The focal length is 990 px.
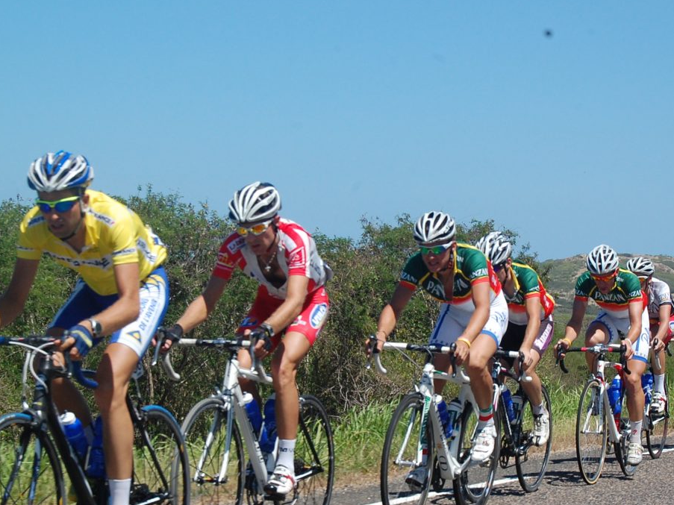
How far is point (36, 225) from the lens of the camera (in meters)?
4.99

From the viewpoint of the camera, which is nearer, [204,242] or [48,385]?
[48,385]

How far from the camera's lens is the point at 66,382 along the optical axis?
4.97 m

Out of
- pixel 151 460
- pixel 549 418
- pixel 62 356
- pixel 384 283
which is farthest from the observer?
pixel 384 283

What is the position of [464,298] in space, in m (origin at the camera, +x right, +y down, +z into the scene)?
(0.99, 0.35, 7.66)

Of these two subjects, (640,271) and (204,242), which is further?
(204,242)

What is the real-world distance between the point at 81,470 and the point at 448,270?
3.41 meters

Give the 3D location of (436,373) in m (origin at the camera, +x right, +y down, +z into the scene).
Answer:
(0.71, 0.86, 7.04)

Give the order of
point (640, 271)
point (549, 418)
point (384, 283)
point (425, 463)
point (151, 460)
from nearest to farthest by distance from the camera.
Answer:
point (151, 460)
point (425, 463)
point (549, 418)
point (640, 271)
point (384, 283)

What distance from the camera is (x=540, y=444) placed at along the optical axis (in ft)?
29.7

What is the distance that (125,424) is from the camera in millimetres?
4913

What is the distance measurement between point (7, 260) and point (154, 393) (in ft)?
21.3

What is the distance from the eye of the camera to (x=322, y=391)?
870 inches

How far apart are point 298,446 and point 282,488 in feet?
1.92

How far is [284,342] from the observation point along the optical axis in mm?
6109

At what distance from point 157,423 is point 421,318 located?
63.9ft

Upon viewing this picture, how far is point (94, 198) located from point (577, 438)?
18.3 ft

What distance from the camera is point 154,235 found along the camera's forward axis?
5.60 metres

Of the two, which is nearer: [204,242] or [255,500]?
[255,500]

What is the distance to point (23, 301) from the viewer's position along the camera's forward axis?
5149mm

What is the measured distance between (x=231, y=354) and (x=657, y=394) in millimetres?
6900

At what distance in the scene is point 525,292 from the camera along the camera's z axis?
911 centimetres

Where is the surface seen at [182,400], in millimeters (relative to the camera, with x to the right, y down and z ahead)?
(-4042, 3870, 25937)
